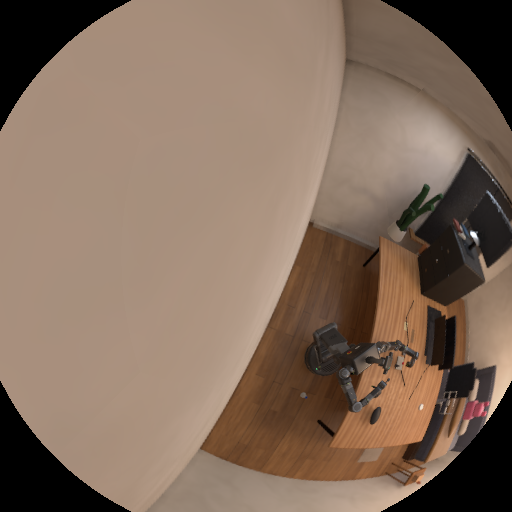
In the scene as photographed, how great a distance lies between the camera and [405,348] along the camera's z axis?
108.5 cm

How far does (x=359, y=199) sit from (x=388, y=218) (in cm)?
66.3

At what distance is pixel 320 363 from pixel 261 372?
0.781 meters

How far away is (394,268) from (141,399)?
107.53 inches

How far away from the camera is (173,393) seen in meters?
0.109

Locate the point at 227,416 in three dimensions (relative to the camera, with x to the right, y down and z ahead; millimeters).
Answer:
(-380, 2141, 1552)

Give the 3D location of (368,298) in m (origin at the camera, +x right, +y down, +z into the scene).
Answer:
(1.913, 0.723, 2.420)

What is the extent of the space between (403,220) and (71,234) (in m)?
3.017

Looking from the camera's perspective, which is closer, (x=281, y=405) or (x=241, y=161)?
(x=241, y=161)

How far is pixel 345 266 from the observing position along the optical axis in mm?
2764

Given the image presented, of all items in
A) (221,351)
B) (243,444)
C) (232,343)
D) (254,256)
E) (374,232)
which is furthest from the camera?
(374,232)

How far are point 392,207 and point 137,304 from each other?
3.223 m

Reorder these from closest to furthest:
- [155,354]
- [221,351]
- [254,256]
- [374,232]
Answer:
[155,354]
[254,256]
[221,351]
[374,232]

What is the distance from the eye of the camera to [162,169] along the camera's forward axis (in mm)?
47

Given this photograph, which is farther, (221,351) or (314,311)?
(314,311)

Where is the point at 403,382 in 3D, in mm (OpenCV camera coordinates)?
(1718, 1474, 1058)

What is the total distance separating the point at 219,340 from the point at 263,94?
0.812 feet

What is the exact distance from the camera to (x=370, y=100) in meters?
1.131

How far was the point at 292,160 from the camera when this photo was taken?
0.686 feet

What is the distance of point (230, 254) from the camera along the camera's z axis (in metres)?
0.134

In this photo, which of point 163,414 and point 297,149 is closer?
point 163,414

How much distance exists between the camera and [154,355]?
0.244 feet

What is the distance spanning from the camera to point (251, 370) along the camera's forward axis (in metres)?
1.936
